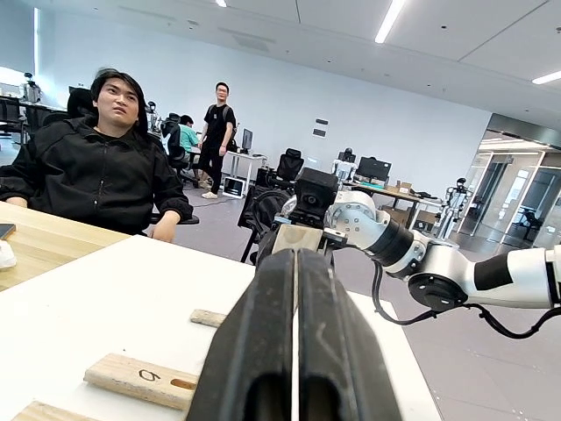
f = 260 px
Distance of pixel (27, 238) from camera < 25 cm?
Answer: no
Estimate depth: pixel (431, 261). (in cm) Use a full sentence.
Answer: The depth of pixel (431, 261) is 33.4 cm.
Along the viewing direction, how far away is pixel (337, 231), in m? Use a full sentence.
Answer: From where the picture was taken, pixel (337, 231) is about 0.303 m away.
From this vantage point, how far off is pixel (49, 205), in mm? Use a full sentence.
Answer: From where the picture was taken, pixel (49, 205) is about 849 mm away.
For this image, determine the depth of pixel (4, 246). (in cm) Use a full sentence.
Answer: Pixel (4, 246) has a depth from the camera of 41.5 cm.
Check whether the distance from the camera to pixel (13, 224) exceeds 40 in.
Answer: no
